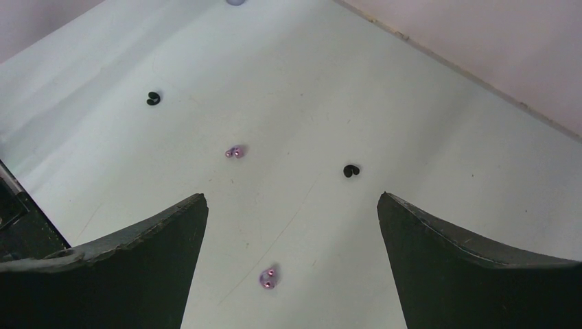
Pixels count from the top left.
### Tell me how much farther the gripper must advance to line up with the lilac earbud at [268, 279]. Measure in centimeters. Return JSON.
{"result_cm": 6.4}

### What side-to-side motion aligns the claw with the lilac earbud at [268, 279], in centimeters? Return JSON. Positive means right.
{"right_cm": -3.7}

